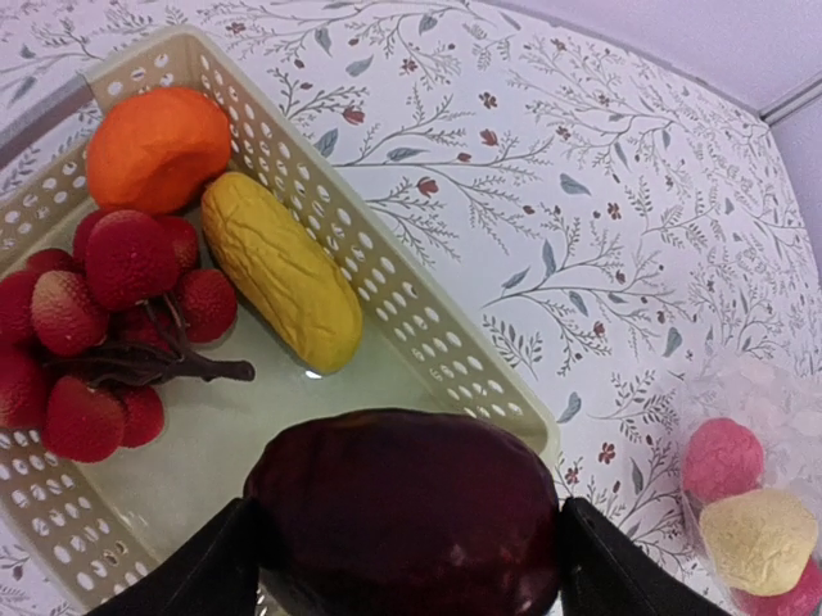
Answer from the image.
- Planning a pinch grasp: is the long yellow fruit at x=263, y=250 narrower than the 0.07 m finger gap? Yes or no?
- yes
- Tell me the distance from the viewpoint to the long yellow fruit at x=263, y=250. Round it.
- approx. 0.21 m
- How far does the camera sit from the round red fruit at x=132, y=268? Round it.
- approx. 0.14 m
